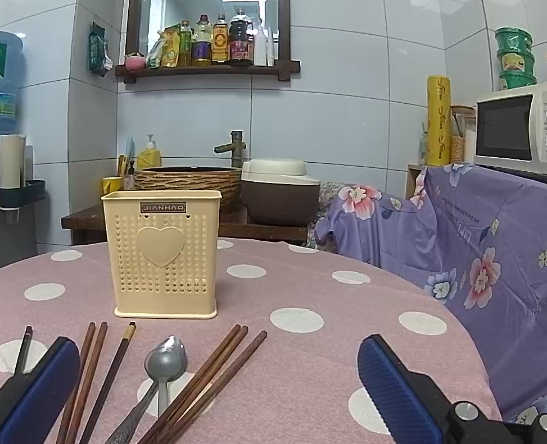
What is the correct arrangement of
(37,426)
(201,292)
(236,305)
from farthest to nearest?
1. (236,305)
2. (201,292)
3. (37,426)

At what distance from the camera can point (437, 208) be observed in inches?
44.05

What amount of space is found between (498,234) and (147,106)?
4.533ft

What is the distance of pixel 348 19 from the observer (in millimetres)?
1312

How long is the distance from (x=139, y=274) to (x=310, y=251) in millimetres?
438

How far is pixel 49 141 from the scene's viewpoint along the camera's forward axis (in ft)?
3.268

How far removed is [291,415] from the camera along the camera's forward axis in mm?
257

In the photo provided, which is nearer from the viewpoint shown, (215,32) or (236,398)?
(236,398)

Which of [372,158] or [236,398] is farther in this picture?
[372,158]

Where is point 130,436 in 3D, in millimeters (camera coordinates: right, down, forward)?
(-102, 163, 208)

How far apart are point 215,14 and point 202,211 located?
1.296 m

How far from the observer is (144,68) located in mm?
1261

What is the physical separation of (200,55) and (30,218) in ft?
2.990

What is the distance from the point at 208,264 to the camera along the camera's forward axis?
40.9 centimetres

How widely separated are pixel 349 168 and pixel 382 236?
55.9cm

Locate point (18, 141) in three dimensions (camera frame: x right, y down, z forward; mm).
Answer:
(-744, -256, 804)

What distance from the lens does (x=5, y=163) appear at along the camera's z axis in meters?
0.792

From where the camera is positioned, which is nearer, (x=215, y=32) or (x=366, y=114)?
(x=215, y=32)

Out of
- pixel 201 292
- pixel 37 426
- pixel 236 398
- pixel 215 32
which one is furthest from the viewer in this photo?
pixel 215 32

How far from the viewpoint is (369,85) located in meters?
1.375

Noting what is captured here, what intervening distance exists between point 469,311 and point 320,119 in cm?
95.8

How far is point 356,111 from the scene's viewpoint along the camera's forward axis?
1.396 metres

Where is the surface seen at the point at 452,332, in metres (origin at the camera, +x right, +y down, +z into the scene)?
(0.246, 0.141, 0.402)
